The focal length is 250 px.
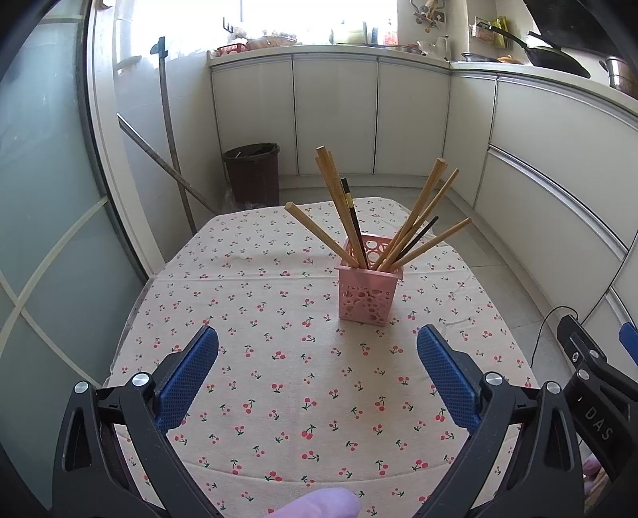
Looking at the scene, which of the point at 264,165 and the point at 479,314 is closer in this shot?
the point at 479,314

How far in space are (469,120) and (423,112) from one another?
256mm

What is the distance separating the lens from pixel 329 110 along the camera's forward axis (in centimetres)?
102.3

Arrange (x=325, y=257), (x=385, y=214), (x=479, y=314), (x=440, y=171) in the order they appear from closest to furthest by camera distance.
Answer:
1. (x=440, y=171)
2. (x=479, y=314)
3. (x=325, y=257)
4. (x=385, y=214)

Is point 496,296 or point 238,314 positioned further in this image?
point 496,296

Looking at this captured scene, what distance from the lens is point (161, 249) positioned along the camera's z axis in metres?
0.63

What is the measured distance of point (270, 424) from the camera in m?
0.22

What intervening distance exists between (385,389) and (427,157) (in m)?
1.29

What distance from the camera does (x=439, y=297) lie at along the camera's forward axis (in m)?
0.36

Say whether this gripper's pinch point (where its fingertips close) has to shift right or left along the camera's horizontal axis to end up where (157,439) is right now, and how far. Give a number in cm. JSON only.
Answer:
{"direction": "left", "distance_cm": 4.0}

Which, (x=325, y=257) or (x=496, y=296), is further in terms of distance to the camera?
(x=496, y=296)

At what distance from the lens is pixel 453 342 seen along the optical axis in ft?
0.96

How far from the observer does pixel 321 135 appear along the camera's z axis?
43.53 inches

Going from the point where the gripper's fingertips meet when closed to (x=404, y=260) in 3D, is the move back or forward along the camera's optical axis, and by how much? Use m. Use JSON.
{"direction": "forward", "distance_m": 0.127}

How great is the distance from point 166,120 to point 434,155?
1273mm

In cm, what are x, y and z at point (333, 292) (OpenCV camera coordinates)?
(2.4, 4.9, 37.8)

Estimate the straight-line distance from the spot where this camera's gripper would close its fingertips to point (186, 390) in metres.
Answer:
0.08

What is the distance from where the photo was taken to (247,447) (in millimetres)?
199

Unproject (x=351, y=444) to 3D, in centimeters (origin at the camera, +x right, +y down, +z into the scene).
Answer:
(3.4, 19.4, 20.4)

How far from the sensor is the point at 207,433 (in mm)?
206

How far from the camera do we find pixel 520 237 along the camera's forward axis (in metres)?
0.67

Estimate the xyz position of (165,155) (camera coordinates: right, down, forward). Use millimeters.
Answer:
(-491, -336, 626)

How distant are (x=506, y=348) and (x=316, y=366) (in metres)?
0.28

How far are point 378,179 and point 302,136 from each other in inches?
18.58

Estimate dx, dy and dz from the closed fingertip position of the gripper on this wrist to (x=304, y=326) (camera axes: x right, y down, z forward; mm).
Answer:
(-20, 56, 200)

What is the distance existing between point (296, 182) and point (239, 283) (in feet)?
3.25

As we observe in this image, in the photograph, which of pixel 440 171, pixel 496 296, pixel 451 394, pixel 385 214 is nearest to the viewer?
pixel 451 394
